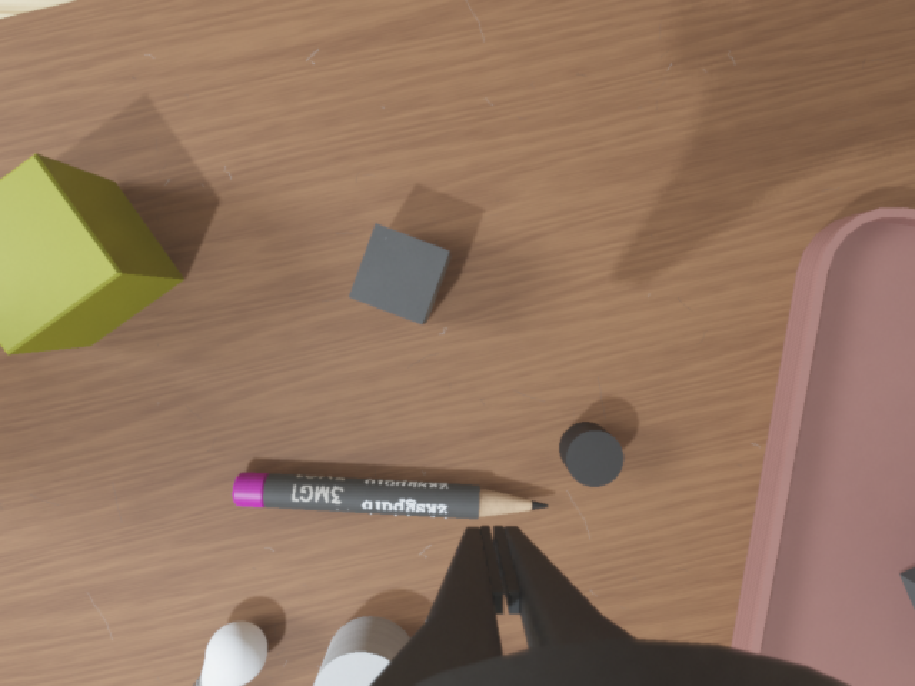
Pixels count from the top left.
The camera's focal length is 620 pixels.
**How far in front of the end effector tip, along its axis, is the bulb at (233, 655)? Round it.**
8 cm

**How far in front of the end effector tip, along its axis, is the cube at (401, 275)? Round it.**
7 cm

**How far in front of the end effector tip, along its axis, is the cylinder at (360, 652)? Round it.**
7 cm

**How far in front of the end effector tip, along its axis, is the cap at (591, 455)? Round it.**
8 cm

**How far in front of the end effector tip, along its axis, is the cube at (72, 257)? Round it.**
6 cm

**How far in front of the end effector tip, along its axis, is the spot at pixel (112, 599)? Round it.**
10 cm

